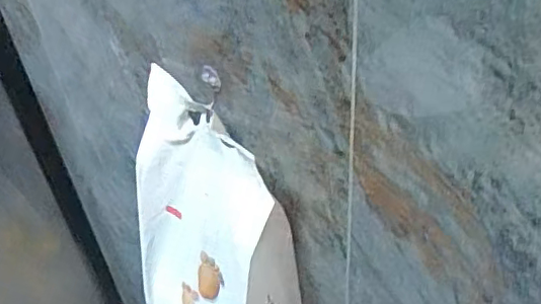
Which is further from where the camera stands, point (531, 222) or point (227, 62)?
point (227, 62)

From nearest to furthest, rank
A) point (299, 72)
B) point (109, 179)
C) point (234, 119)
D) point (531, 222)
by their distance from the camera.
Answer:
1. point (531, 222)
2. point (299, 72)
3. point (234, 119)
4. point (109, 179)

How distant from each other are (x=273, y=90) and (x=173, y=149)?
186 mm

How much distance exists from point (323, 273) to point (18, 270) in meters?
1.366

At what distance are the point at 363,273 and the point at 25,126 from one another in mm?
811

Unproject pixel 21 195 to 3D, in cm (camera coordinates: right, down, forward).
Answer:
(-70.3, 12.4, 166.0)

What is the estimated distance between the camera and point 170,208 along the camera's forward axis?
65.8cm

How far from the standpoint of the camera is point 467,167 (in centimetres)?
35.8

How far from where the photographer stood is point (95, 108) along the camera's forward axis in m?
0.835

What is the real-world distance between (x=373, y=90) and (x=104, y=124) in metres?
0.546

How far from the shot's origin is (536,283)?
14.18 inches

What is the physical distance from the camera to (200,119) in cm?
57.2

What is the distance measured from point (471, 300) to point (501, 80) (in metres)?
0.177

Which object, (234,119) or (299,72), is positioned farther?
(234,119)

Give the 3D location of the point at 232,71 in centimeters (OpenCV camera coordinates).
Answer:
(-3.3, -6.7, 50.8)

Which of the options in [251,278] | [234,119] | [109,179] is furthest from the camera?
[109,179]

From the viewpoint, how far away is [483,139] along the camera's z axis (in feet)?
1.109

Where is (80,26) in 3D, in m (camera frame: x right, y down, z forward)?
(-0.229, -0.149, 0.722)

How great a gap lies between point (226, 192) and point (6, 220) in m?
1.304

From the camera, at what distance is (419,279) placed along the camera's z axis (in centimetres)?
44.8

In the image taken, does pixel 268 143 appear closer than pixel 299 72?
No

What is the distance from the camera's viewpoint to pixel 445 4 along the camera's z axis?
0.319 metres

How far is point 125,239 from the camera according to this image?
1.130m
